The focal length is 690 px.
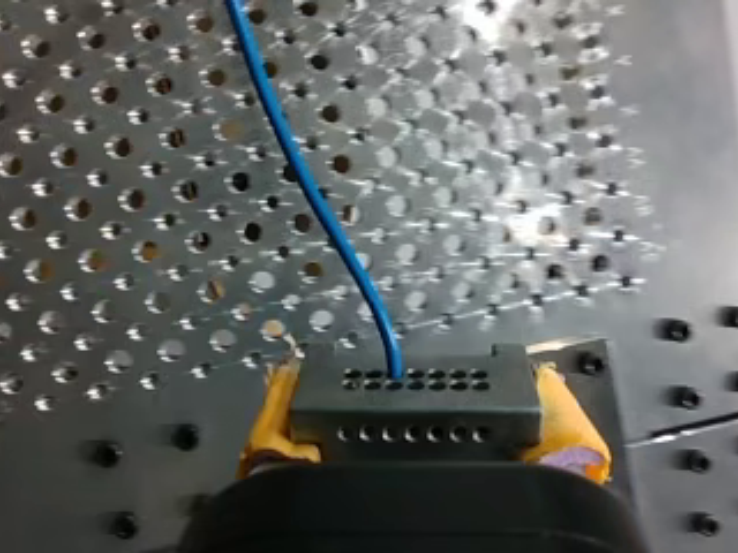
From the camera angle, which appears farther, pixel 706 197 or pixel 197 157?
pixel 706 197

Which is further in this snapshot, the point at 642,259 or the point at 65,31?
the point at 642,259

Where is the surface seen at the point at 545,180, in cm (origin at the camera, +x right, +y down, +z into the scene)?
(7.3, -4.0, 28.6)

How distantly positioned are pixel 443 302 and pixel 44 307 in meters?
0.155

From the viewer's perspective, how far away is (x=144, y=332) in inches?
10.91

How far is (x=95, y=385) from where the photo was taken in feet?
0.905

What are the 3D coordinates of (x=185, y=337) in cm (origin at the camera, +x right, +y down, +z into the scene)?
(-7.2, 2.4, 27.7)

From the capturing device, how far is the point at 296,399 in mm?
111

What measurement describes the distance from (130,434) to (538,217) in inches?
7.33

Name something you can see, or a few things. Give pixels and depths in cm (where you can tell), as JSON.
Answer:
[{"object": "blue cable", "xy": [305, 171]}, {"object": "black connector", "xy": [418, 397], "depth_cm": 11.1}]

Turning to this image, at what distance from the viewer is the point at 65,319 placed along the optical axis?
0.894 ft

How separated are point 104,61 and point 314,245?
0.102 m

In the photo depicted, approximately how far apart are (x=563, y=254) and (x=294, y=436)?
0.205 metres

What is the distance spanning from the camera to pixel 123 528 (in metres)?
0.280

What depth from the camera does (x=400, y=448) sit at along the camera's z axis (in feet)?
0.359

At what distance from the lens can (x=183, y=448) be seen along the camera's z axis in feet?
0.915

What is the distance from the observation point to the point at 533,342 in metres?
0.291
